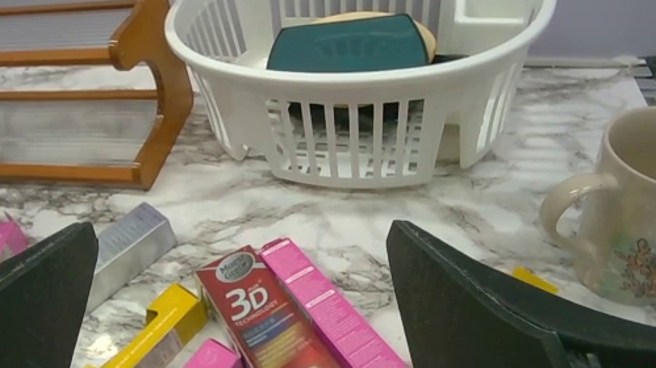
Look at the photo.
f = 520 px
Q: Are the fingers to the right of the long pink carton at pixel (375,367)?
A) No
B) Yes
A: A
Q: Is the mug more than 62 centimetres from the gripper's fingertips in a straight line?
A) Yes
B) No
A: B
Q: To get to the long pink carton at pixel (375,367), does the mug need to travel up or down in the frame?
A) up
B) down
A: B
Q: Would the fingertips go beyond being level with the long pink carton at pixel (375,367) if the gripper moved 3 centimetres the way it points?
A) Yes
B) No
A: B
